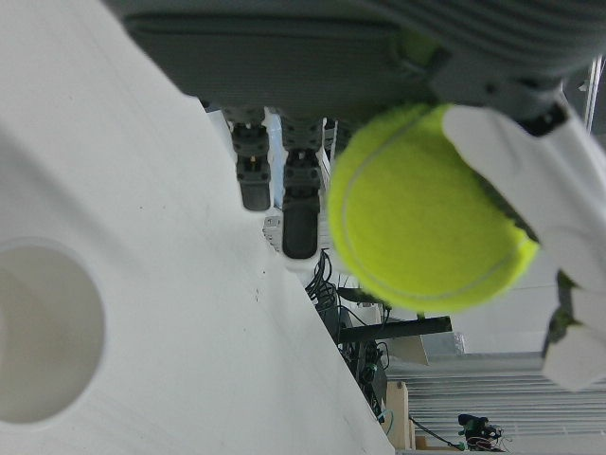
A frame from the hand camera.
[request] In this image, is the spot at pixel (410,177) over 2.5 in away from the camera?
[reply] Yes.
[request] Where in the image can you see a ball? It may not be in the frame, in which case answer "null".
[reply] (425,214)
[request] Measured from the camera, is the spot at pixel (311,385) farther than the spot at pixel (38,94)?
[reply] Yes.
